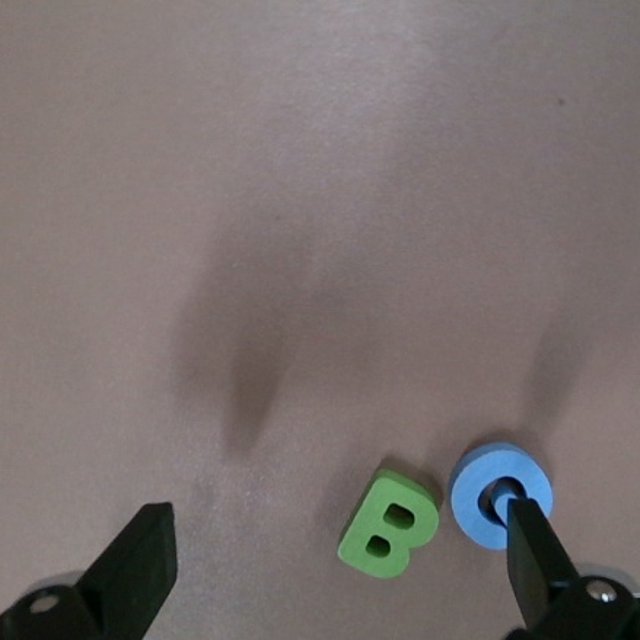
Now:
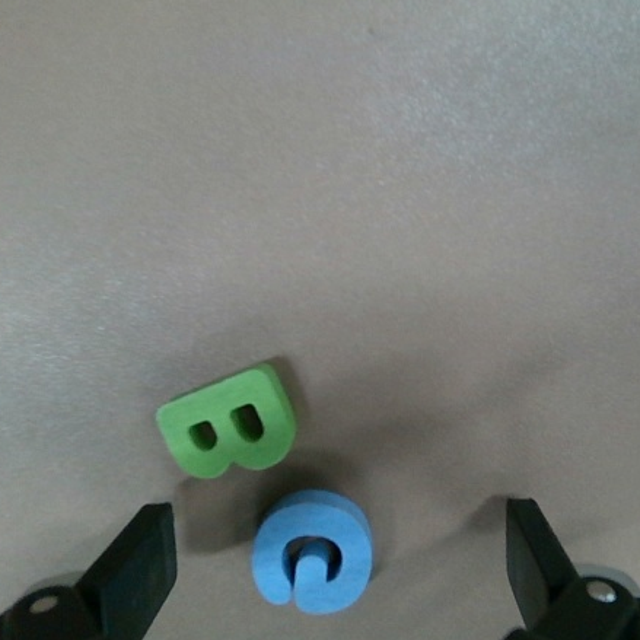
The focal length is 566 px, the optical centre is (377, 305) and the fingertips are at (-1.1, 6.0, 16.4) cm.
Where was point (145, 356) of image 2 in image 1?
[301, 525]
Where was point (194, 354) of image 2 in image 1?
[330, 499]
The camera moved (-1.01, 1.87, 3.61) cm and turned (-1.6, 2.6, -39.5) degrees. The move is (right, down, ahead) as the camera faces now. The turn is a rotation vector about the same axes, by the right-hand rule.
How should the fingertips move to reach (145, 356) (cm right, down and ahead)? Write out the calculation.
In image 1: (301, 525)
Lens distortion: small
Without the rotation = (301, 525) rotated by (1.6, -2.6, 39.5) degrees = (159, 404)
Shift in y = 404 - 356 = 48 px
Pixels from centre = 404 - 305 = 99 px
Depth = (focal length × move down - pixels from centre × move ahead) / shift = (566 × 1.87 - 99 × 3.61) / 48 = (1058.42 - 357.39) / 48 = 701.03 / 48 = 14.6 cm
Right of the camera = (x - centre x) × depth / focal length = (145 - 377) × 14.6 / 566 = -6.0 cm
Down from the camera = (y - centre y) × depth / focal length = (356 - 305) × 14.6 / 566 = 1.3 cm
From the fingertips = (right, down, depth) - fingertips = (-6.0, 1.3, 14.6) - (-1.1, 6.0, 16.4) = (-4.9, -4.7, -1.8) cm
Between the fingers? no
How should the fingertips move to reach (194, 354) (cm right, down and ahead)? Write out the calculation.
In image 1: (330, 499)
Lens distortion: small
Without the rotation = (330, 499) rotated by (1.6, -2.6, 39.5) degrees = (199, 402)
Shift in y = 402 - 354 = 48 px
Pixels from centre = 402 - 305 = 97 px
Depth = (focal length × move down - pixels from centre × move ahead) / shift = (566 × 1.87 - 97 × 3.61) / 48 = (1058.42 - 350.17) / 48 = 708.25 / 48 = 14.8 cm
Right of the camera = (x - centre x) × depth / focal length = (194 - 377) × 14.8 / 566 = -4.8 cm
Down from the camera = (y - centre y) × depth / focal length = (354 - 305) × 14.8 / 566 = 1.3 cm
From the fingertips = (right, down, depth) - fingertips = (-4.8, 1.3, 14.8) - (-1.1, 6.0, 16.4) = (-3.7, -4.7, -1.6) cm
Between the fingers? no
